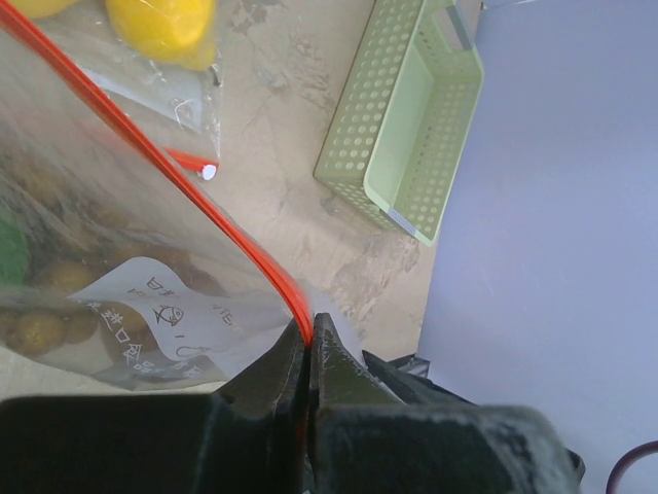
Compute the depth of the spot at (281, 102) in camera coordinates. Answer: 0.419 meters
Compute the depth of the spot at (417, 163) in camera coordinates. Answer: 0.627 meters
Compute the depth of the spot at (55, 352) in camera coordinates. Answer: 0.255 meters
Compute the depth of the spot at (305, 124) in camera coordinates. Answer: 0.453 meters
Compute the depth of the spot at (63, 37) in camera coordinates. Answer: 0.247 meters
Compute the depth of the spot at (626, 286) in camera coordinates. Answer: 0.640 meters
